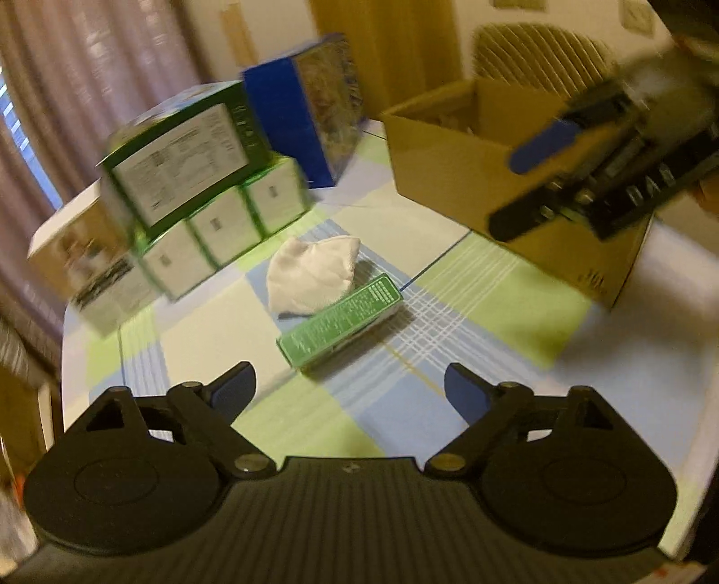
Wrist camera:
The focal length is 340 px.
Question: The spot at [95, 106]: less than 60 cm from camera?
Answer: no

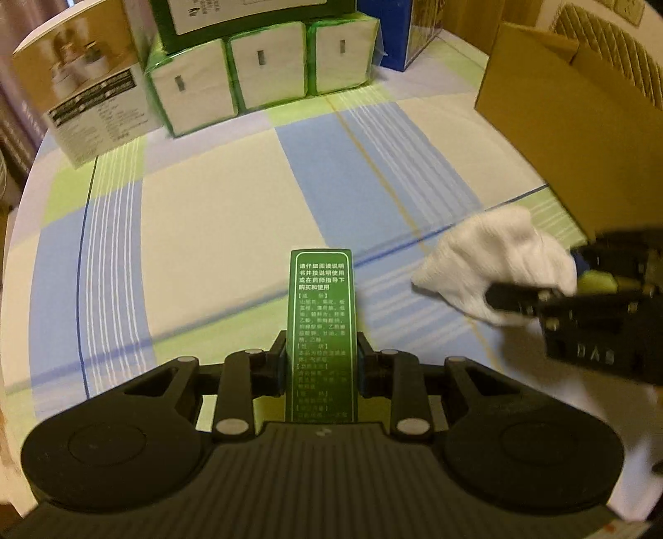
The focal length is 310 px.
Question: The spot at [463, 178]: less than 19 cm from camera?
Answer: no

